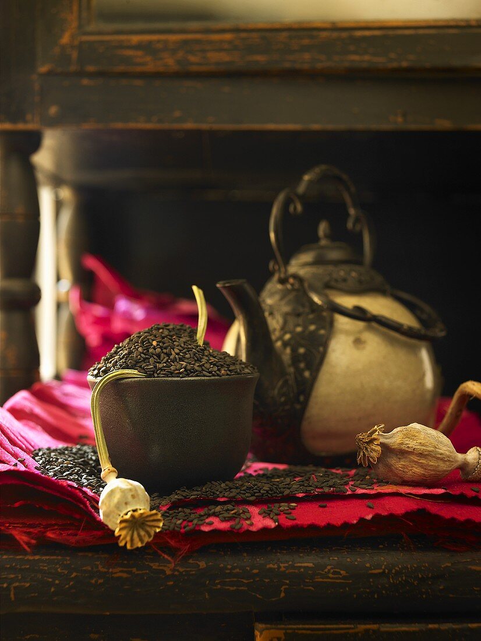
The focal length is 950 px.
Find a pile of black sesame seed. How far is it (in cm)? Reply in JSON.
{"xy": [169, 355], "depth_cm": 37.8}
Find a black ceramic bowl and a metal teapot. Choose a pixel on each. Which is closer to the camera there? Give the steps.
Black ceramic bowl: at (178, 429), depth ≈ 36.8 cm
Metal teapot: at (329, 341), depth ≈ 43.6 cm
Depths: 36.8 < 43.6
Closer: black ceramic bowl
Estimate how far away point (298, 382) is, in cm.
43.0
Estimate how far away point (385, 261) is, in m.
0.710
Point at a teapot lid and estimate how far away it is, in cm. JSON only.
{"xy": [325, 250], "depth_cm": 47.4}
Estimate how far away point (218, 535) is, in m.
0.347
